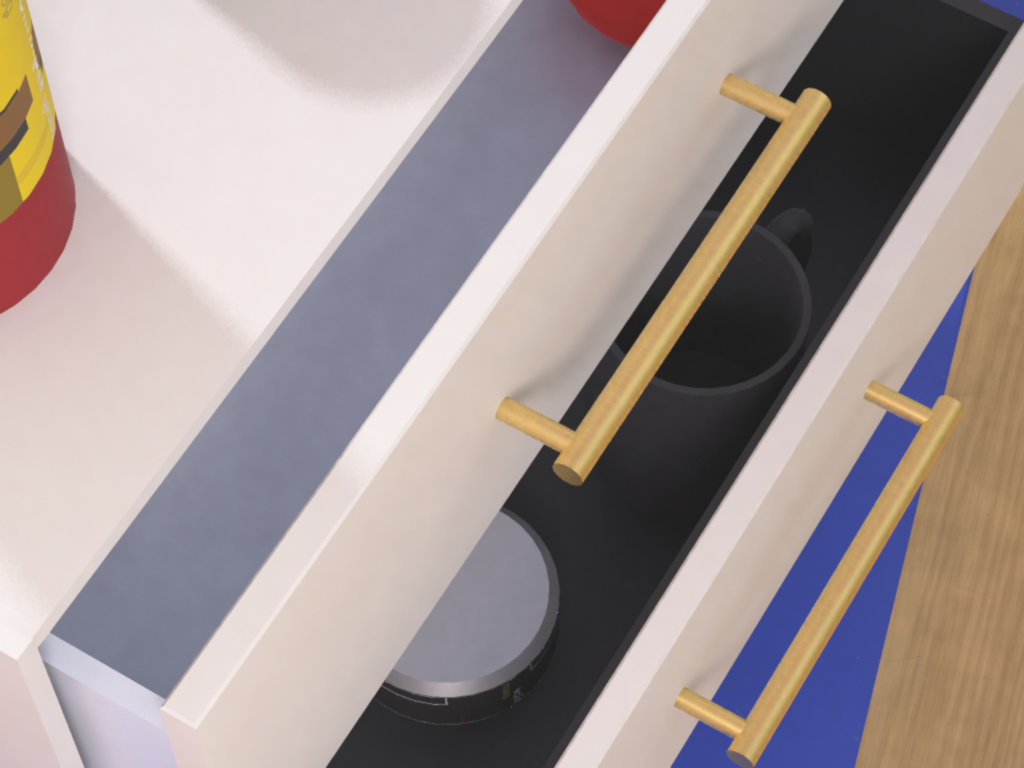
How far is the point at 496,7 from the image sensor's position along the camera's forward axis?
82.8 centimetres

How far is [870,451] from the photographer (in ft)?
4.111

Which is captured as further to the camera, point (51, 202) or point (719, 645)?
point (719, 645)

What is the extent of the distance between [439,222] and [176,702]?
283 mm

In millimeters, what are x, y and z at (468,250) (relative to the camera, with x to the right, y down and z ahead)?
(-16, -48, 953)

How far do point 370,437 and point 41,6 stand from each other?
7.17 inches

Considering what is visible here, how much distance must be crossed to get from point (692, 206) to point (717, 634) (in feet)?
0.509

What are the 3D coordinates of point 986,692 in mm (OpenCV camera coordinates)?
(359, 233, 2015)

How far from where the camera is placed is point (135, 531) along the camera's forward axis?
2.946 feet

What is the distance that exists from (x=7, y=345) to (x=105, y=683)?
102 mm

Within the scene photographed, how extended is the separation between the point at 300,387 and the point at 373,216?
75 mm

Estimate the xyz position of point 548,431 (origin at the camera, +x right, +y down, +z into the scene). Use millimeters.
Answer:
(11, 15, 837)

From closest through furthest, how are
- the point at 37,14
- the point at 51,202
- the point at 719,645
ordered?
the point at 51,202 → the point at 37,14 → the point at 719,645

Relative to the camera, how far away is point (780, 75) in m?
0.974

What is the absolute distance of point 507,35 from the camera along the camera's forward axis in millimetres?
1000

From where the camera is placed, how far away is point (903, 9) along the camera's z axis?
107.2 centimetres

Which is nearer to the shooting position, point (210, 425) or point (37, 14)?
point (37, 14)

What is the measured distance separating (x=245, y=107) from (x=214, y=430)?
148 millimetres

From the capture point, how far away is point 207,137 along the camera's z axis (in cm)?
80.5

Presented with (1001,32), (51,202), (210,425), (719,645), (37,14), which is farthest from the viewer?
(1001,32)

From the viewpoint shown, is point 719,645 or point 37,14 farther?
point 719,645

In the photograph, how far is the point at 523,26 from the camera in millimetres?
1002

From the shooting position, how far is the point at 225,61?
819 millimetres
